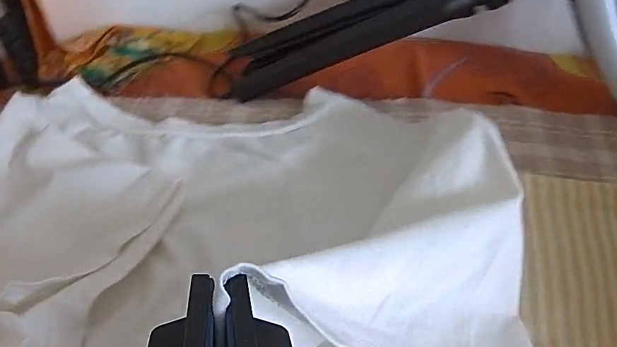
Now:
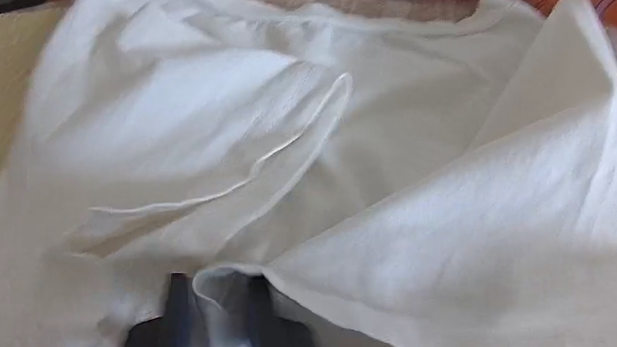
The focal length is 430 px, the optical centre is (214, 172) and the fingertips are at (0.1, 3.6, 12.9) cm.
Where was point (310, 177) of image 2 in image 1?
[156, 256]
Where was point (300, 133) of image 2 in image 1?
[147, 225]
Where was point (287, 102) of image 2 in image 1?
[139, 202]
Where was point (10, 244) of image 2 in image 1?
out of view
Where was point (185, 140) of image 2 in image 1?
[72, 232]
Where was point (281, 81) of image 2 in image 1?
[136, 187]
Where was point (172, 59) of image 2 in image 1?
[63, 172]
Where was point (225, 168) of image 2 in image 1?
[98, 251]
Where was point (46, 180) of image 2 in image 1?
out of view
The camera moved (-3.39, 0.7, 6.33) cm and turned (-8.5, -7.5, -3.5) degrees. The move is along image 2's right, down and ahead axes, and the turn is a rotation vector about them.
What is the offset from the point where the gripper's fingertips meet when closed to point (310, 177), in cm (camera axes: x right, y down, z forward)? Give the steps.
Same point in image 1: (156, 256)
Lens distortion: small
Corrected for the turn = (156, 256) rotated by (8.5, 7.5, 3.5) degrees = (210, 189)
Parallax in x = 210 - 310 = -100 px
Pixels from centre = 210 - 214 = -4 px
Depth = (focal length * move right - pixels from centre * move ahead) / parallax = (430 * (-3.39) - (-4) * 6.33) / (-100) = (-1457.7 - (-25.32)) / (-100) = -1432.38 / (-100) = 14.3 cm
Right of the camera = (x - centre x) * depth / focal length = (310 - 214) * 14.3 / 430 = 3.2 cm
Down from the camera = (y - centre y) * depth / focal length = (177 - 172) * 14.3 / 430 = 0.2 cm
Offset = (right, down, depth) - fingertips = (3.2, 0.2, 14.3) - (0.1, 3.6, 12.9) = (3.1, -3.4, 1.4) cm
Would closing now pinch that exact spot? no
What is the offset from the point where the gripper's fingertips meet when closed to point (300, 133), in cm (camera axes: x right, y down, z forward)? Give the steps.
Same point in image 1: (147, 225)
Lens distortion: small
Corrected for the turn = (147, 225) rotated by (8.5, 7.5, 3.5) degrees = (203, 158)
Parallax in x = 203 - 300 = -97 px
Pixels from centre = 203 - 214 = -11 px
Depth = (focal length * move right - pixels from centre * move ahead) / parallax = (430 * (-3.39) - (-11) * 6.33) / (-97) = (-1457.7 - (-69.63)) / (-97) = -1388.07 / (-97) = 14.3 cm
Right of the camera = (x - centre x) * depth / focal length = (300 - 214) * 14.3 / 430 = 2.9 cm
Down from the camera = (y - centre y) * depth / focal length = (133 - 172) * 14.3 / 430 = -1.3 cm
Offset = (right, down, depth) - fingertips = (2.9, -1.3, 14.3) - (0.1, 3.6, 12.9) = (2.8, -4.9, 1.4) cm
Would closing now pinch that exact spot? no
